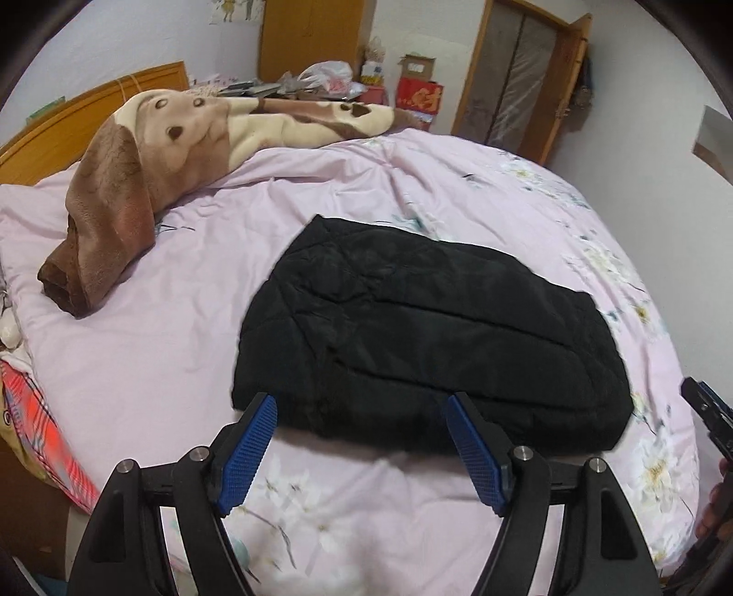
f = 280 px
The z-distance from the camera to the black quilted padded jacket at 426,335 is twenty-six centimetres.
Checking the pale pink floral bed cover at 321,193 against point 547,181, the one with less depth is the pale pink floral bed cover at 321,193.
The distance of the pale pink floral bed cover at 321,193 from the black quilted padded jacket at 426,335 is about forty-six centimetres.
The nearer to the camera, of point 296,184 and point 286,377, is point 286,377.
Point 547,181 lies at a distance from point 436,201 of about seventy-five centimetres.
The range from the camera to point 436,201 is sixty centimetres.
